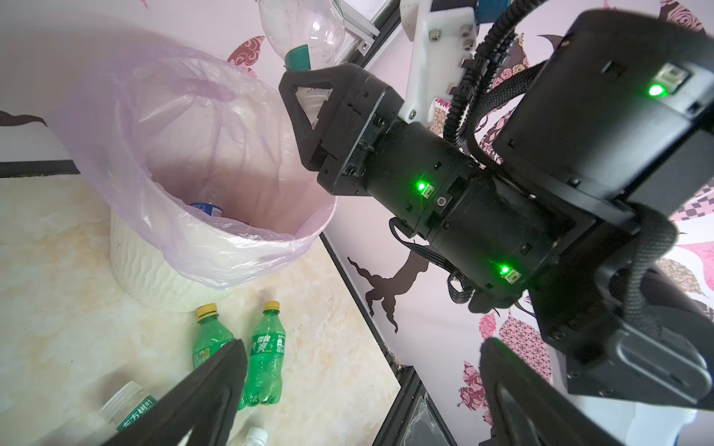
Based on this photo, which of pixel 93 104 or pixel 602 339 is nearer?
pixel 602 339

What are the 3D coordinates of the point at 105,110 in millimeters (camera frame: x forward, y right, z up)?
(214, -221, 81)

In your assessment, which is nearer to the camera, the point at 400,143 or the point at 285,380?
the point at 400,143

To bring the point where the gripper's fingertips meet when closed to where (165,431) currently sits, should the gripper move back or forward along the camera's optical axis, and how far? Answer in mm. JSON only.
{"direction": "back", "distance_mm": 35}

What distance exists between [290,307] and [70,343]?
0.330 m

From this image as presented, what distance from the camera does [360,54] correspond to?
610 millimetres

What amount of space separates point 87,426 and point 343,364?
1.370 ft

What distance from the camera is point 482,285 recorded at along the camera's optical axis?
136 mm

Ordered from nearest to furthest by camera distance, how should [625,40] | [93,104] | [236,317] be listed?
[625,40], [93,104], [236,317]

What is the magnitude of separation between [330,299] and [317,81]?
1.872 ft

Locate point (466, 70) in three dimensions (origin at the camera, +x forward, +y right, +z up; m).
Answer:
(0.150, 0.063, 0.080)

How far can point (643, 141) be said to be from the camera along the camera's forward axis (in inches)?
3.57

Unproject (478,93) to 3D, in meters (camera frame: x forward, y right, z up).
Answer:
(0.147, 0.069, 0.066)

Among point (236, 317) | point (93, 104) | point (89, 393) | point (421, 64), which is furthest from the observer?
point (236, 317)

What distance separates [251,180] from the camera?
0.496 metres

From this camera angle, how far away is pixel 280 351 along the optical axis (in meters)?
0.449

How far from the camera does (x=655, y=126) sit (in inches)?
3.46

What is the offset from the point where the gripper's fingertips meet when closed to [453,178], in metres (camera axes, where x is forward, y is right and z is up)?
(0.042, 0.051, 0.068)

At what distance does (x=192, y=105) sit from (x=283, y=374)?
0.471 m

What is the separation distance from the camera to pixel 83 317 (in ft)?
1.145

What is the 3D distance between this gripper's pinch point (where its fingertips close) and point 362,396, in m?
0.605

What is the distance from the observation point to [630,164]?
3.75 inches

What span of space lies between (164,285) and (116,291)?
0.128m

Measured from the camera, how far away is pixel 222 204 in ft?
1.672

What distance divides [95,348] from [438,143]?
504 millimetres

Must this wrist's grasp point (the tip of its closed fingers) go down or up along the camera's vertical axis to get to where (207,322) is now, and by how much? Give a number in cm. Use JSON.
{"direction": "down", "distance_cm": 12.3}

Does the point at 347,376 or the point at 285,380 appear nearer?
the point at 285,380
